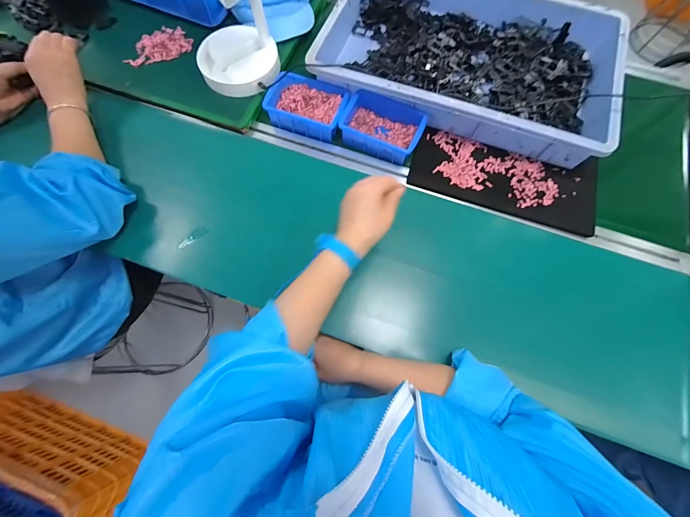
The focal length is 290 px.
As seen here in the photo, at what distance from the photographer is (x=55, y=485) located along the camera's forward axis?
660mm

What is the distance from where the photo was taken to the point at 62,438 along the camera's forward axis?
84.2cm

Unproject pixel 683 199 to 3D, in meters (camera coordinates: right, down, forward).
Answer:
(0.664, -0.117, 0.570)

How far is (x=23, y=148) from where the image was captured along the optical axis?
583mm

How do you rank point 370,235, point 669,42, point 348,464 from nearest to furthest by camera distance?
point 348,464 → point 370,235 → point 669,42

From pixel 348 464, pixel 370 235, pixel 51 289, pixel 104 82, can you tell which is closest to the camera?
pixel 348 464

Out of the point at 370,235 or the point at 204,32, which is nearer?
the point at 370,235

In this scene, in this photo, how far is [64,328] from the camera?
1.725 feet

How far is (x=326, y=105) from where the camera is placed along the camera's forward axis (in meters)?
0.567

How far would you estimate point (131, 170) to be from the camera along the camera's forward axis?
1.829 feet

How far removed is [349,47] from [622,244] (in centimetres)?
66.3

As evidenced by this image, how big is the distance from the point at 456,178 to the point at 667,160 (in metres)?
0.476

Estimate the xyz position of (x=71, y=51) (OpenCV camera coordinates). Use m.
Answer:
(-0.484, -0.366, 0.513)

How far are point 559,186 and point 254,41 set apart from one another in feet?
2.217

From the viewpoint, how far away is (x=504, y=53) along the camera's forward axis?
0.616 metres

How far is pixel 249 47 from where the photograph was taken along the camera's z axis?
604 millimetres

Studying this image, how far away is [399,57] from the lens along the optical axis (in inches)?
24.20

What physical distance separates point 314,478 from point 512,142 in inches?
24.29

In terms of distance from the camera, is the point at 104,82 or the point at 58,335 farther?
the point at 104,82

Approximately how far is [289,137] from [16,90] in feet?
1.706

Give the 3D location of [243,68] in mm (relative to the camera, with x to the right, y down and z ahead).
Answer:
(-205, -384, 584)

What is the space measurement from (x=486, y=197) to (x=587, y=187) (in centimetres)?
19.0

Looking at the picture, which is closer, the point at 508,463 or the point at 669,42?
the point at 508,463
